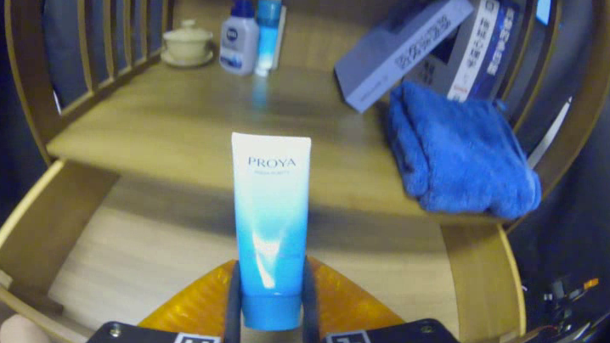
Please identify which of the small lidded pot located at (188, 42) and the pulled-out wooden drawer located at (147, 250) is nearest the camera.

the pulled-out wooden drawer

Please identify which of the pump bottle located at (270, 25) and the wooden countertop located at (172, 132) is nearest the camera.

the wooden countertop

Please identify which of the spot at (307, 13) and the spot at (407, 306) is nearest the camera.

the spot at (407, 306)

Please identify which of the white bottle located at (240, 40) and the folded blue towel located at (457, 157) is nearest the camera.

the folded blue towel

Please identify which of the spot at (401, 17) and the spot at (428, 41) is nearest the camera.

the spot at (428, 41)

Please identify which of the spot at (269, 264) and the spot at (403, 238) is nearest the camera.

the spot at (269, 264)

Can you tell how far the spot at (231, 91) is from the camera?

351 millimetres

